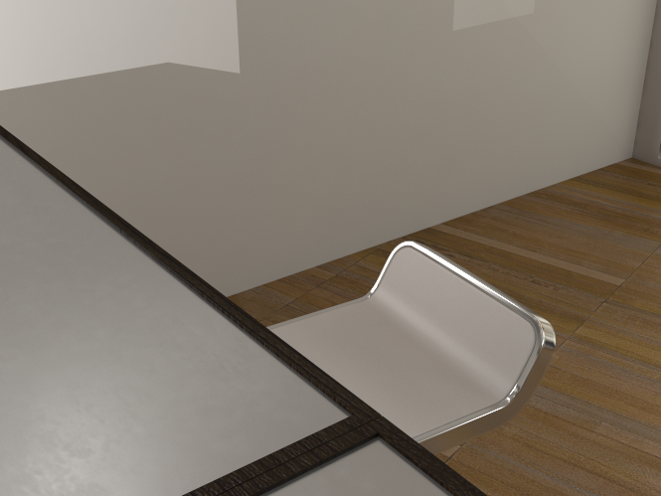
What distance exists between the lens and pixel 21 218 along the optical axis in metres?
1.06

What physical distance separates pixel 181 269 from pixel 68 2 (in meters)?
1.75

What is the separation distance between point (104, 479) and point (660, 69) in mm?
4108

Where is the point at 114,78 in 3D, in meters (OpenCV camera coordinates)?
(-0.64, -0.51, 2.60)

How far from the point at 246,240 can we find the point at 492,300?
1.76 meters

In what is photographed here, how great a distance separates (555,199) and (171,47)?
6.68 ft

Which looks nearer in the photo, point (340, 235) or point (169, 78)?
point (169, 78)

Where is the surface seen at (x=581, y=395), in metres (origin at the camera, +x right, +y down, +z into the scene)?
(0.75, 0.44, 2.66)

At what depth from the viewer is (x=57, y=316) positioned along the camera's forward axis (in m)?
0.86

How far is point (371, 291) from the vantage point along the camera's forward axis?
1.68 m

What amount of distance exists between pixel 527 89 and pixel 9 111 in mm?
2224

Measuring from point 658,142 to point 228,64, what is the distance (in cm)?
247

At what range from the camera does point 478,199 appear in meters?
3.85

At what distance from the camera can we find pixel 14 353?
799mm

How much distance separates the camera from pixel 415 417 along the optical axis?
135 cm

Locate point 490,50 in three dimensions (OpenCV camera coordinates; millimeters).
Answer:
(648, -802, 3559)

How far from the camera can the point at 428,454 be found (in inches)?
26.5

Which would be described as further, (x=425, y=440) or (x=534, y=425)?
(x=534, y=425)

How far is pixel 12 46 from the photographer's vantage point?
93.9 inches

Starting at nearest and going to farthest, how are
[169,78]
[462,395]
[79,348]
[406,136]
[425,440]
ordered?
1. [79,348]
2. [425,440]
3. [462,395]
4. [169,78]
5. [406,136]

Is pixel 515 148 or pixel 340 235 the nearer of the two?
pixel 340 235

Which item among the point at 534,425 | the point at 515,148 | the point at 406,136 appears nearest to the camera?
the point at 534,425

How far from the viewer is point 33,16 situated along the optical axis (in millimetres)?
2390
